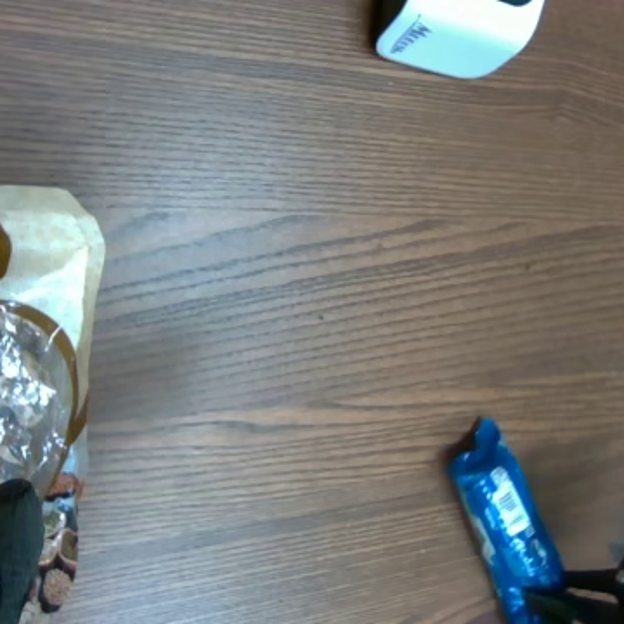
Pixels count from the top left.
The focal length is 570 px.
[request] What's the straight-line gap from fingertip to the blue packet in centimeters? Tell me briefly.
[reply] My estimate: 32 cm.
